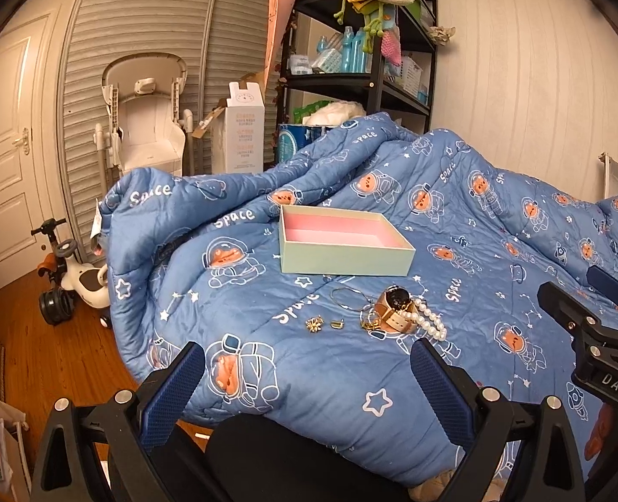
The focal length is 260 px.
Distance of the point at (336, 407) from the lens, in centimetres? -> 19.2 cm
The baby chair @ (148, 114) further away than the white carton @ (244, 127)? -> Yes
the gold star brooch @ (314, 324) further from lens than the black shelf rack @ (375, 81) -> No
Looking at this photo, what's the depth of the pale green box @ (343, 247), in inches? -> 13.9 in
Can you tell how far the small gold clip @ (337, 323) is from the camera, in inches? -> 11.1 in
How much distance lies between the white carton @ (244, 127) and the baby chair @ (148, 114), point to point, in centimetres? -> 87.9 cm
